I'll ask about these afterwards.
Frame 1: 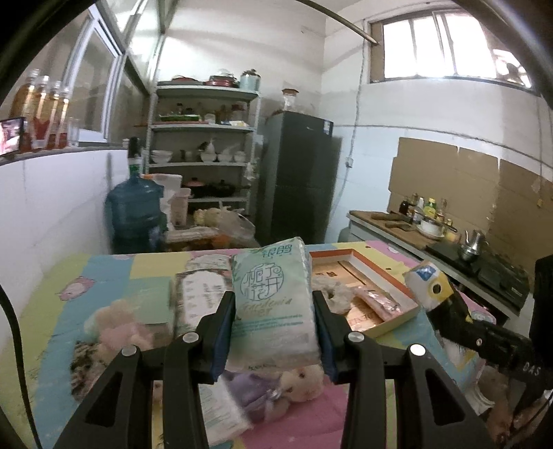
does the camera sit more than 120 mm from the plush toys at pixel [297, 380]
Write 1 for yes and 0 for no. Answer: 1
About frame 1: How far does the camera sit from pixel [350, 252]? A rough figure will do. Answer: 486 mm.
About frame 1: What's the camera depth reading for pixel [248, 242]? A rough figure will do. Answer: About 1180 mm.
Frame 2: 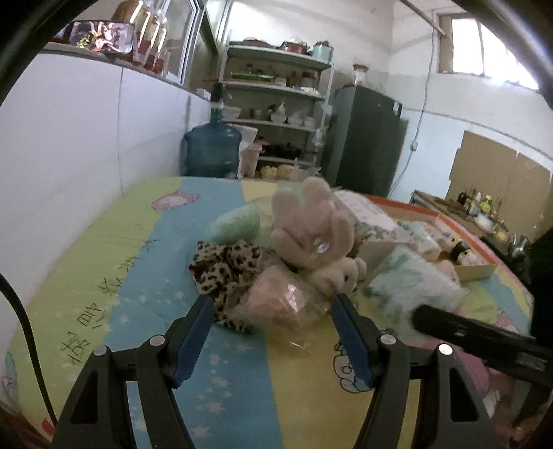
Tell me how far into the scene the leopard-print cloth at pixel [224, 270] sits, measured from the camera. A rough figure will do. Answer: Close to 165 mm.
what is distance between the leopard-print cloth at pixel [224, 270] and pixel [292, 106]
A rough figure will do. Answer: Estimated: 2195 mm.
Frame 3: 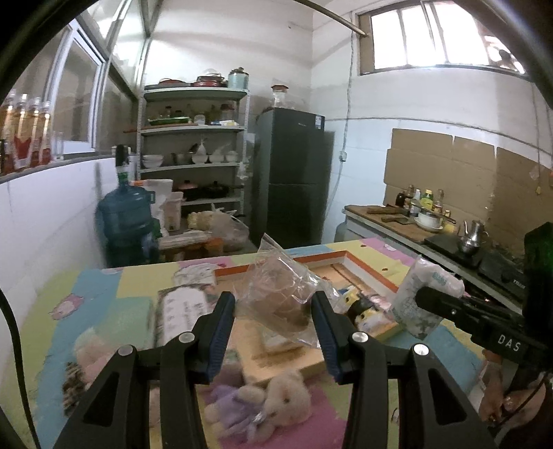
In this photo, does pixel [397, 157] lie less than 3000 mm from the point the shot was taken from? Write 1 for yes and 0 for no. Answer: 1
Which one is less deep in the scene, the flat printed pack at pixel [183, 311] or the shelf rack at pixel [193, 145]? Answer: The flat printed pack is nearer the lens.
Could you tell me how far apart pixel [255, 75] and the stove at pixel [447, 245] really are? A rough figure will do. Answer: The distance is about 2418 mm.
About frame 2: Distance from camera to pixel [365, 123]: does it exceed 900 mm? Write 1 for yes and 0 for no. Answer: 1
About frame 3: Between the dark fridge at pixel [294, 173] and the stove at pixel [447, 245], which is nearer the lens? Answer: The stove is closer.
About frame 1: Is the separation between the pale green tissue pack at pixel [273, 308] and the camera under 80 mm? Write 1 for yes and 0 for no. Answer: 0
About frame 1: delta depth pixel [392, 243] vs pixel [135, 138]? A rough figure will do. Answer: 276 mm more distance.
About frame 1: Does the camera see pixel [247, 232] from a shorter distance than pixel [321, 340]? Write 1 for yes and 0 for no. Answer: 0
